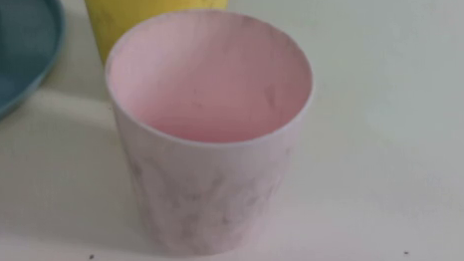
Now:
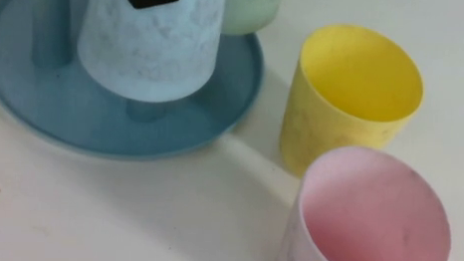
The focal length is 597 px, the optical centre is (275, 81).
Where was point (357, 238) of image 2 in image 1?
[224, 131]
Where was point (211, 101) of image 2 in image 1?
[7, 63]
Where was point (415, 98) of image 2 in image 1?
out of view
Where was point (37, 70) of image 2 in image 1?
out of view
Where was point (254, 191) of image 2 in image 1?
[92, 138]
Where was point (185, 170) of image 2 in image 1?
out of view
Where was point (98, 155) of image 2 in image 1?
out of view
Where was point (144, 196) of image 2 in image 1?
out of view
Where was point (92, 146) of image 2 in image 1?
out of view
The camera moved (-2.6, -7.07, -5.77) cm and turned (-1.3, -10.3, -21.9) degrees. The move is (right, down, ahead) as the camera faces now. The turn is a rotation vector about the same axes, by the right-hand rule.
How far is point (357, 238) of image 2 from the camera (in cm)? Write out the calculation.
Same point in image 1: (224, 131)
Lens distortion: small
Corrected for the turn = (224, 131) rotated by (1.3, 10.3, 21.9) degrees = (317, 115)
Parallax in y = 115 - 238 = -123 px
Pixels from centre = 115 - 81 = 34 px
Depth = (focal length * move down - pixels from centre * move ahead) / parallax = (597 * (-7.07) - 34 * (-5.77)) / (-123) = (-4220.79 - (-196.18)) / (-123) = -4024.61 / (-123) = 32.7 cm
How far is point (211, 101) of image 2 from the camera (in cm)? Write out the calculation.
Same point in image 1: (7, 63)
Lens distortion: small
Corrected for the turn = (7, 63) rotated by (1.3, 10.3, 21.9) degrees = (151, -23)
Parallax in y = -23 - 101 = -124 px
Pixels from centre = -23 - 81 = -104 px
Depth = (focal length * move down - pixels from centre * move ahead) / parallax = (597 * (-7.07) - (-104) * (-5.77)) / (-124) = (-4220.79 - 600.08) / (-124) = -4820.87 / (-124) = 38.9 cm
